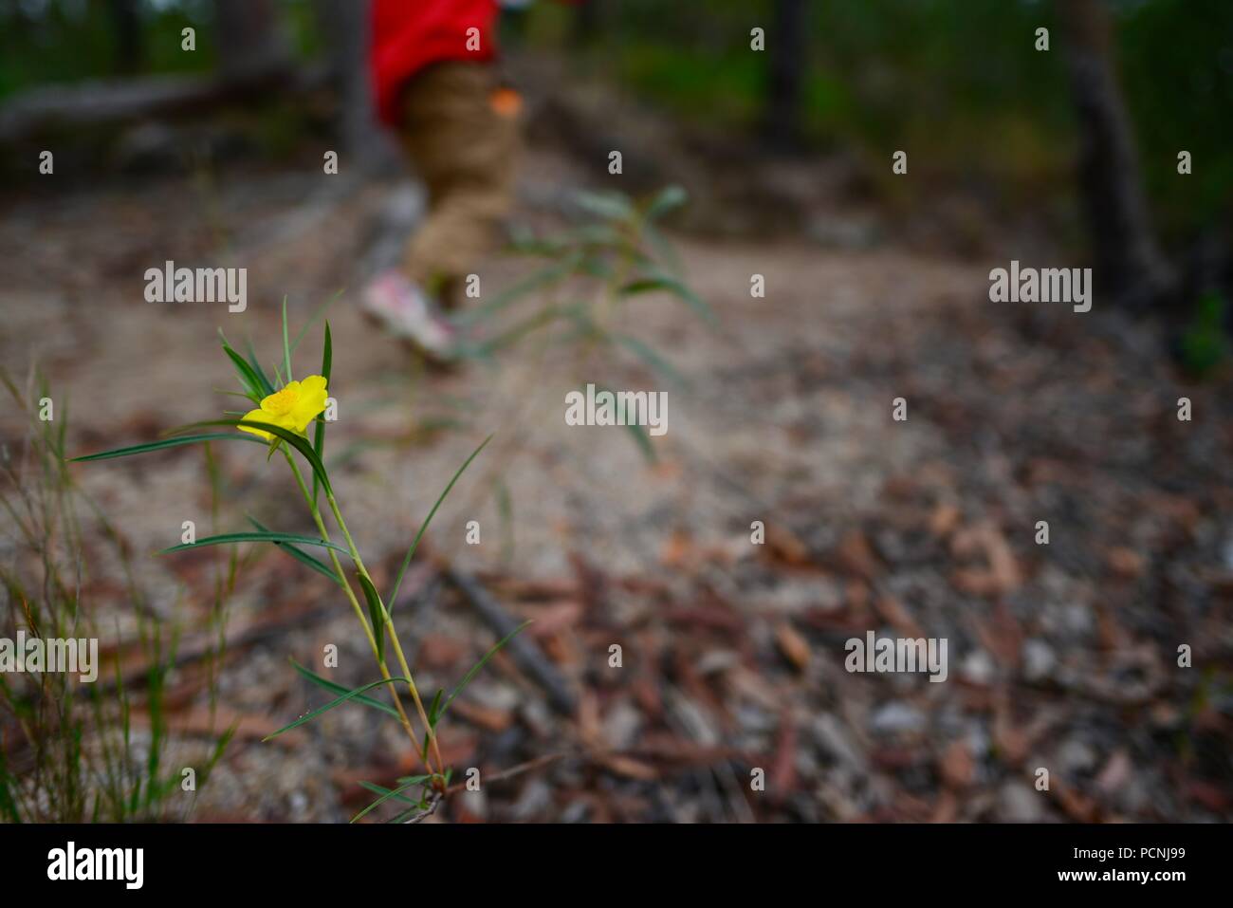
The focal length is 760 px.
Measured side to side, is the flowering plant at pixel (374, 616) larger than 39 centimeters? no
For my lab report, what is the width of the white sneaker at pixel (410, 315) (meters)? 0.069 meters
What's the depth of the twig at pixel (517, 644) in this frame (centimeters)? 66.4 centimeters
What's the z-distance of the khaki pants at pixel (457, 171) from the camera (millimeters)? 1083 millimeters
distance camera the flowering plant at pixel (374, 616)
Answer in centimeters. 38.4 centimeters
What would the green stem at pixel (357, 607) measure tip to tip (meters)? 0.176 meters
